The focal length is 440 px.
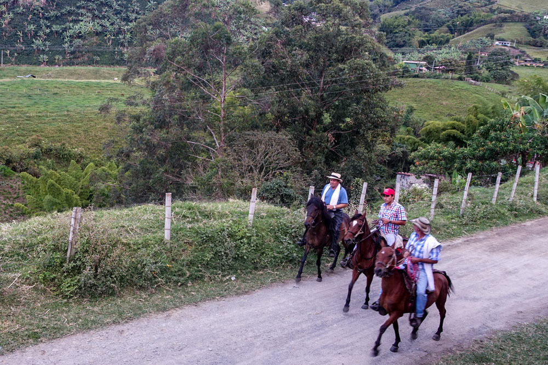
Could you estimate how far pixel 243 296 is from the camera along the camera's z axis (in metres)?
8.05

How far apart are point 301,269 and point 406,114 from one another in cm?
3993

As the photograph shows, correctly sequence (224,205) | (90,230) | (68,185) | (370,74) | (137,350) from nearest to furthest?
(137,350) → (90,230) → (224,205) → (370,74) → (68,185)

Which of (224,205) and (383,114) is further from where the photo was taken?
(383,114)

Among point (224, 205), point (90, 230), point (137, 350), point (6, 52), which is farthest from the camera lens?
point (6, 52)

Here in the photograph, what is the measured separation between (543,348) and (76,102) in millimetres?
52226

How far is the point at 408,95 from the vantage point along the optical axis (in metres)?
63.5

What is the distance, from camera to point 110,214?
402 inches

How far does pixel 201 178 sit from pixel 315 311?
15.6 meters

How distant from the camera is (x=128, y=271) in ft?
25.5

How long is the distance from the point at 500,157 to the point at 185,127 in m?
16.7

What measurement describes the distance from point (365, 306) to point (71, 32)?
76.3 metres

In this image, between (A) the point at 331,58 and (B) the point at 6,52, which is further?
(B) the point at 6,52

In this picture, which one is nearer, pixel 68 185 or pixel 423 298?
pixel 423 298

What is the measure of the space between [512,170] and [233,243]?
1668 centimetres

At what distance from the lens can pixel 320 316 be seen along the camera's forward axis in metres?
7.41

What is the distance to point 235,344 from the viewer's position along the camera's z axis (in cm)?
639

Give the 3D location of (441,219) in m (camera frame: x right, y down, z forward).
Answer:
(4.97, 1.10, 13.07)

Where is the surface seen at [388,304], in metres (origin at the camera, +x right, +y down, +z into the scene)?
(1.61, 1.72, 6.19)

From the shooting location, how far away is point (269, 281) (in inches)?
342

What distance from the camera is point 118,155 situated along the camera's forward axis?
28.3 meters

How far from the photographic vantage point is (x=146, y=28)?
33.0m

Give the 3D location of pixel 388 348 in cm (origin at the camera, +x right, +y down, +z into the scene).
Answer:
(169, 245, 650)
